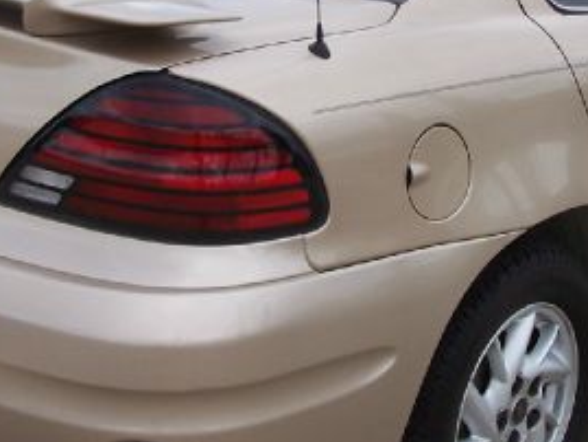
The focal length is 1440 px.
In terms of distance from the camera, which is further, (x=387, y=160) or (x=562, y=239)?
(x=562, y=239)

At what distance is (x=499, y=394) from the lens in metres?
2.82

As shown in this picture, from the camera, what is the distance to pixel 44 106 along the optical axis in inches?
92.2

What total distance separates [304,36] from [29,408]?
771 mm

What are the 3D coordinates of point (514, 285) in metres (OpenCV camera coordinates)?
(0.42, 0.12, 2.71)

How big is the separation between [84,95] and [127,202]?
0.19m

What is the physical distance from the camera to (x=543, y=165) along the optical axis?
2.72m

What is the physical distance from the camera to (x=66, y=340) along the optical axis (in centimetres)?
226

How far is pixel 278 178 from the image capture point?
7.56 feet

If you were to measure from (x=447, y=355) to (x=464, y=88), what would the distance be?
1.60 feet

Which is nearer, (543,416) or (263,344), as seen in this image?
(263,344)

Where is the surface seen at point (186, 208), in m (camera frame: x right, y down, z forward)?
(-0.17, -0.02, 2.28)

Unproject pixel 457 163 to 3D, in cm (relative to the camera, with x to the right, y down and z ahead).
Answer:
(29, -10, 255)

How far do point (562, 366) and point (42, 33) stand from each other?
1305 mm

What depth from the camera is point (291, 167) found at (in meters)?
2.31

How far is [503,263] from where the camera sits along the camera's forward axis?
2724 mm

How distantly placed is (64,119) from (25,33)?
17 centimetres

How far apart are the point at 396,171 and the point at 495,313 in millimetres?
413

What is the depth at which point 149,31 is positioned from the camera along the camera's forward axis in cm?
236

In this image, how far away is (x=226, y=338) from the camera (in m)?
2.23

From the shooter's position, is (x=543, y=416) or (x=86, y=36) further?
(x=543, y=416)
